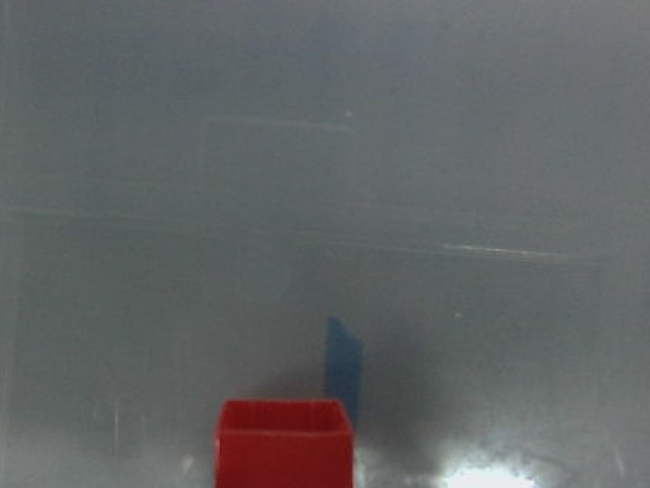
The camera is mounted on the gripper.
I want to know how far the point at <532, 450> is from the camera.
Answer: About 19.1 cm
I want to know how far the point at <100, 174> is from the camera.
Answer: About 18.1 cm
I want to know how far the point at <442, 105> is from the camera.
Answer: About 18.9 cm
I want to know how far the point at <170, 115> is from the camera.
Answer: About 18.2 cm
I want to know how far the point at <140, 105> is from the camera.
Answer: About 18.2 cm
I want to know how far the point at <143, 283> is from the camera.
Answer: About 18.2 cm
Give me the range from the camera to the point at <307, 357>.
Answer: About 18.5 cm
